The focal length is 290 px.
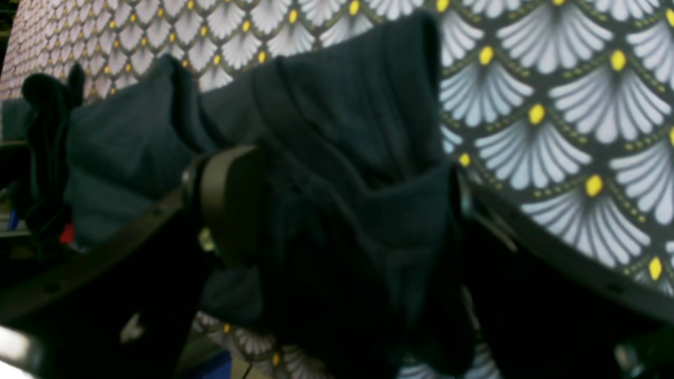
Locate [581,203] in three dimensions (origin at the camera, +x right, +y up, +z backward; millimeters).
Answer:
(75, -4, -88)

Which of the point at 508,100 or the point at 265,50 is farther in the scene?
the point at 265,50

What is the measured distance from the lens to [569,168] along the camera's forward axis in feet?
0.293

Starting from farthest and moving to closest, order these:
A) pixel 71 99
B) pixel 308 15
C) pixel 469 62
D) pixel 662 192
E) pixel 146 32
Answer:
pixel 71 99 > pixel 146 32 > pixel 308 15 > pixel 469 62 > pixel 662 192

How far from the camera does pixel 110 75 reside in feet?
0.734

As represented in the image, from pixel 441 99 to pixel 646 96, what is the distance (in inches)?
2.18

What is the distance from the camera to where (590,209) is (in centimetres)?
8.7

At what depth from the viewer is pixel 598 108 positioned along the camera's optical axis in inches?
3.37

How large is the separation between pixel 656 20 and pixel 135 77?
0.884 ft

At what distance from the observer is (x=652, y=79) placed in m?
0.080

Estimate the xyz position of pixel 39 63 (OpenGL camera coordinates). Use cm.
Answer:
(-31.6, 13.4, -30.0)

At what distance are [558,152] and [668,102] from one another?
0.092 ft

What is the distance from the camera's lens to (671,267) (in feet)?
0.256

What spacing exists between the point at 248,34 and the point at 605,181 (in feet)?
0.534

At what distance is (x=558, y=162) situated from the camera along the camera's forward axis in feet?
0.298

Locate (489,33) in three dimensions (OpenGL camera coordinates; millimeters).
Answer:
(52, 54, -99)

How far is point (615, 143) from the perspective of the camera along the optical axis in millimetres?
84

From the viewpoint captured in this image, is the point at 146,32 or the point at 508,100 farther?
the point at 146,32

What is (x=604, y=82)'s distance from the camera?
0.278 ft

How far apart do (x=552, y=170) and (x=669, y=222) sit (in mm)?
31

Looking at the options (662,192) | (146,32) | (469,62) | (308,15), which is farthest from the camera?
(146,32)

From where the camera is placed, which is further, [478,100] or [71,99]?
[71,99]
